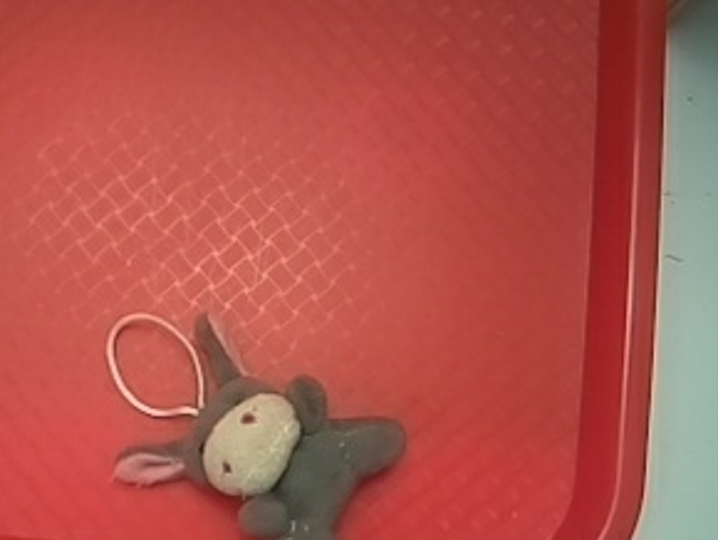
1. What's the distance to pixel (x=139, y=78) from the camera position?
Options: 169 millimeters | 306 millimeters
306 millimeters
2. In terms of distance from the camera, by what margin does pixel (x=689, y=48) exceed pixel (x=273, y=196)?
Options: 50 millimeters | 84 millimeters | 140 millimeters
50 millimeters
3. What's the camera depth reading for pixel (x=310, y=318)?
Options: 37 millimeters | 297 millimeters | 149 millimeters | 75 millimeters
297 millimeters
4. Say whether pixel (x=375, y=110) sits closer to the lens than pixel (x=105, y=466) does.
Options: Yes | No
No
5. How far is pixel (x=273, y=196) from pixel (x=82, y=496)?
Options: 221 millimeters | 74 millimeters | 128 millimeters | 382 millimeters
128 millimeters
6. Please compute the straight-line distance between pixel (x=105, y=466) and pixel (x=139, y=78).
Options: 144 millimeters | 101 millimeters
144 millimeters
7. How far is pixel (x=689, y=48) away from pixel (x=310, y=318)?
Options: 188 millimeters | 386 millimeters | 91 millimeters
188 millimeters
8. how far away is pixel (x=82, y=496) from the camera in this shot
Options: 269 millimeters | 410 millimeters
269 millimeters
